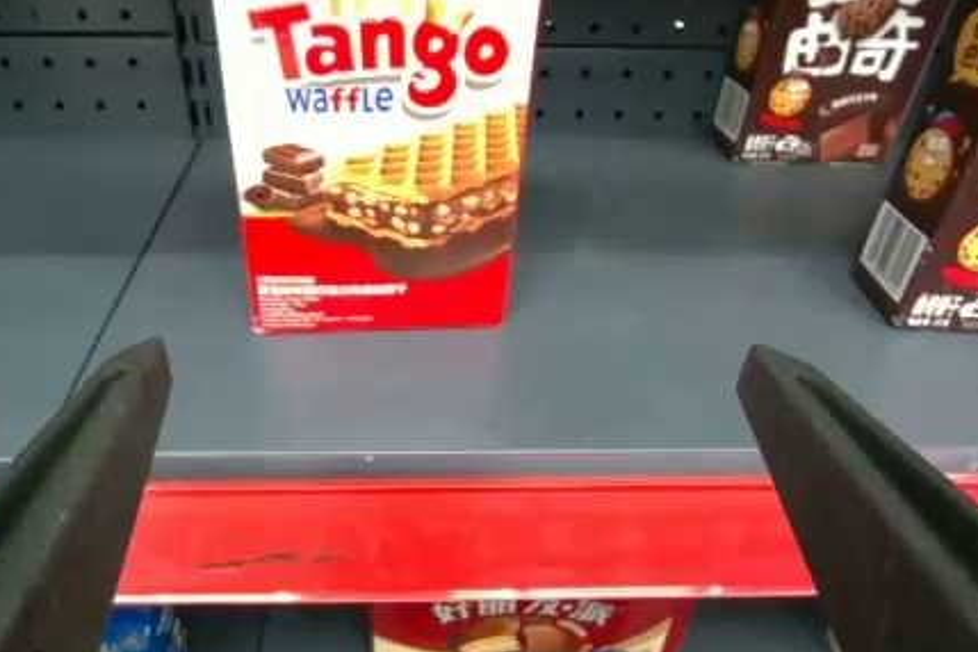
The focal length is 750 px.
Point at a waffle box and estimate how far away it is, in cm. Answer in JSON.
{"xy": [375, 149], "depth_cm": 24.5}
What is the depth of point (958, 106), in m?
0.261
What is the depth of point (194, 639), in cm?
66.6
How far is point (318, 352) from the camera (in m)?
0.283
